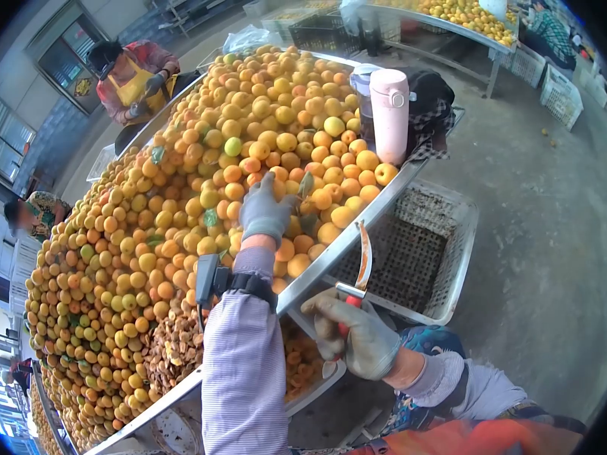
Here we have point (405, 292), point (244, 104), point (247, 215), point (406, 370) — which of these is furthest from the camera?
point (405, 292)

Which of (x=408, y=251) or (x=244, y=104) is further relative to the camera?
(x=408, y=251)

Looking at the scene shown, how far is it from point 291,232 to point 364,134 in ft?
0.897

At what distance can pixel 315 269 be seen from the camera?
380mm

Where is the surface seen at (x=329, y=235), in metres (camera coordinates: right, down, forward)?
(0.046, 0.014, 0.410)

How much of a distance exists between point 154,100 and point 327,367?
1380mm

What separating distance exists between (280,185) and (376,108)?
0.235 metres

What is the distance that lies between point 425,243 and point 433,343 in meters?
0.549

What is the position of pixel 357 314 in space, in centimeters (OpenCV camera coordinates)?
(5.7, 9.0, 22.6)

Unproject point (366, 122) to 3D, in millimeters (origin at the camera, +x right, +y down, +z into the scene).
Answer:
(133, -222, 445)

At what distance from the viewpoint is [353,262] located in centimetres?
81.5

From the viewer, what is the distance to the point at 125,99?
0.812 metres

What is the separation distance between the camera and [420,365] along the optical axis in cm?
21.5

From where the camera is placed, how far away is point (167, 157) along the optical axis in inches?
20.61

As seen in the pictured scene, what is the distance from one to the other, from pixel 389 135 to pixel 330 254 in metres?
0.234

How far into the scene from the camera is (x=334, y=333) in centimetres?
25.2

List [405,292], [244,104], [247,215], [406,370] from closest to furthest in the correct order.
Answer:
[406,370]
[247,215]
[244,104]
[405,292]

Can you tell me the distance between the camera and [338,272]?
814mm

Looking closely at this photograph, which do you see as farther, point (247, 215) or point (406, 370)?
point (247, 215)

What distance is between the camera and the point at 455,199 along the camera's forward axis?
54.9cm

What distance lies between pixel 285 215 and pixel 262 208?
0.036 metres

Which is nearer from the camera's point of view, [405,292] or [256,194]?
[256,194]

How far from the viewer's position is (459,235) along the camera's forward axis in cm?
58.7
